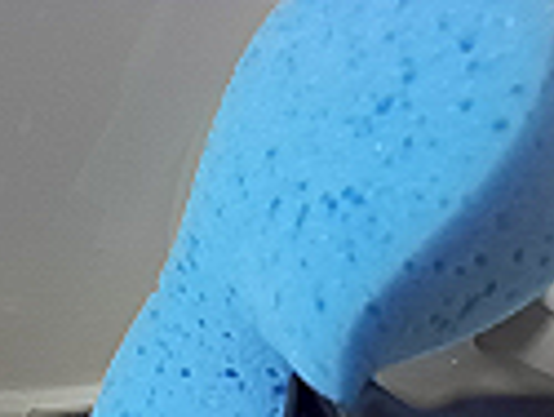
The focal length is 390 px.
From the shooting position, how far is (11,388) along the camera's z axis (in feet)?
0.864

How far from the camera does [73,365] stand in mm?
281

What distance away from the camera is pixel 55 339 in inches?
10.56

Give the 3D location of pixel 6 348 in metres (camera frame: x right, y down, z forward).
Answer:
(-0.186, 0.096, 0.254)

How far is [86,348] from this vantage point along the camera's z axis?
0.281 metres

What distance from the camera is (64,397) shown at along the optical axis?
0.279 meters

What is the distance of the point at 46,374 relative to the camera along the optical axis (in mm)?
273

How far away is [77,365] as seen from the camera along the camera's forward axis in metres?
0.283

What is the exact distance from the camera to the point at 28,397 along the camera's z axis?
0.268m

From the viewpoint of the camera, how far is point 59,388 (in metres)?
0.281
